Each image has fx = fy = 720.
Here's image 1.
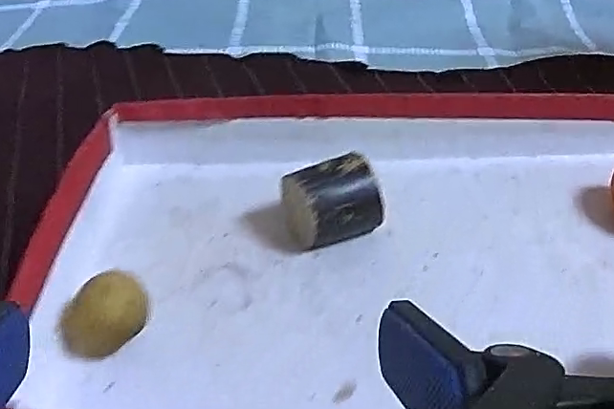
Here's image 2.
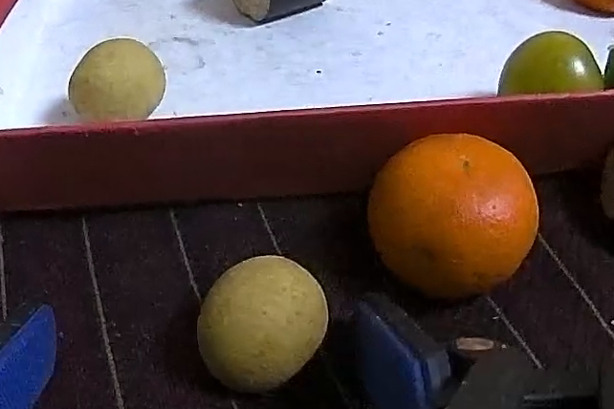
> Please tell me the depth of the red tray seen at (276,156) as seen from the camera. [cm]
Around 18.7 cm
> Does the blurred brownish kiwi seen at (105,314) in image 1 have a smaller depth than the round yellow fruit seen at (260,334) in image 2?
No
